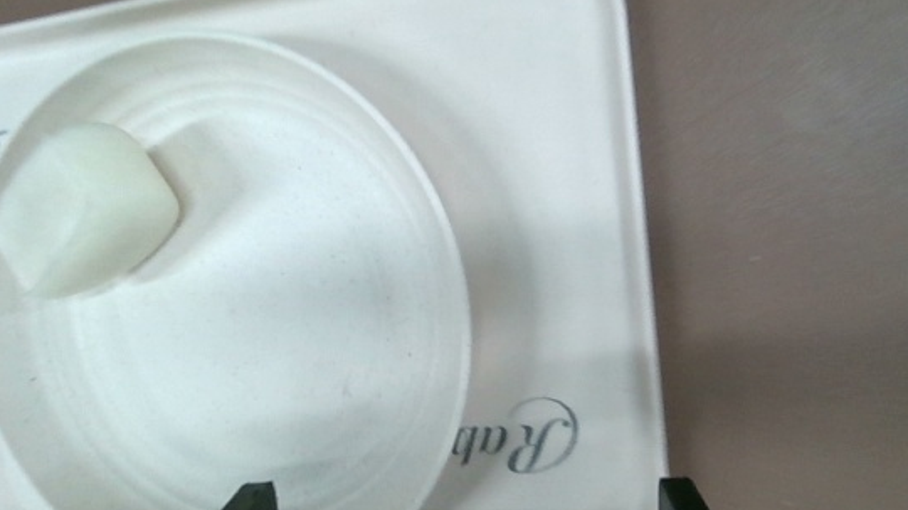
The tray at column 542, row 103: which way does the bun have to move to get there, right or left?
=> Right
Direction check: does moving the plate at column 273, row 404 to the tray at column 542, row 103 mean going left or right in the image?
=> Right
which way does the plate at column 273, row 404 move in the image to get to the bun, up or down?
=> Up
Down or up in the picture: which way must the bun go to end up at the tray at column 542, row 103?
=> Up
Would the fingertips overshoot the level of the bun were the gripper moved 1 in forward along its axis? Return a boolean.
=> False
